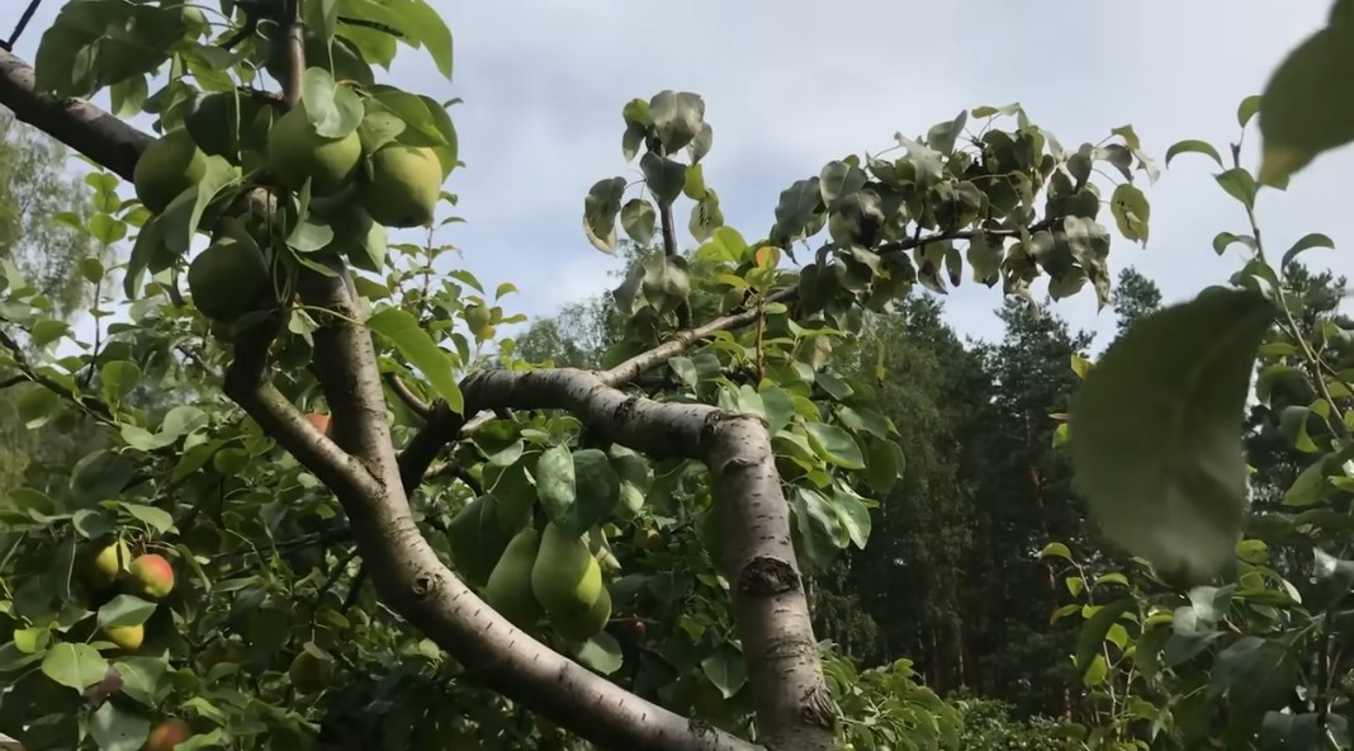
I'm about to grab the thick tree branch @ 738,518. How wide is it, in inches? The real width of the thick tree branch @ 738,518 is roughly 2.0 in.
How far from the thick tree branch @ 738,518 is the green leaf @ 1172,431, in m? The actual distance between the green leaf @ 1172,431 and the thick tree branch @ 738,518 is close to 0.615 m.
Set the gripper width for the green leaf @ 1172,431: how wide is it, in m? In reality, the green leaf @ 1172,431 is 0.052 m wide.
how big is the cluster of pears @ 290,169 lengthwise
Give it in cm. In real life, the cluster of pears @ 290,169 is about 22.4 cm long.
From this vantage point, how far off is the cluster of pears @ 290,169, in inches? The depth of the cluster of pears @ 290,169 is 41.5 in.
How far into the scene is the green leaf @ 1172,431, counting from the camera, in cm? The z-distance from the camera to the green leaf @ 1172,431 is 46.2 cm.
